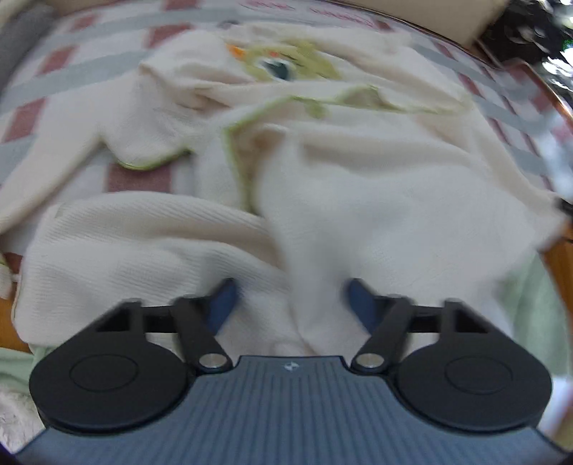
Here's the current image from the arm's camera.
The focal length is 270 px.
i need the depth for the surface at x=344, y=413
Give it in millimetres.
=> about 47 millimetres
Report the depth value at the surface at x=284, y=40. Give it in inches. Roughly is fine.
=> about 12 inches
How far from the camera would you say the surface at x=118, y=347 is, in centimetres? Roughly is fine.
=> about 6 centimetres
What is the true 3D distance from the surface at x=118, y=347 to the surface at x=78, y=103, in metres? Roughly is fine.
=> about 0.33 metres
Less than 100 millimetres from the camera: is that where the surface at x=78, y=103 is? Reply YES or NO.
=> NO
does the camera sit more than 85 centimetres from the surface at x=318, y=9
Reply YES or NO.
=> NO
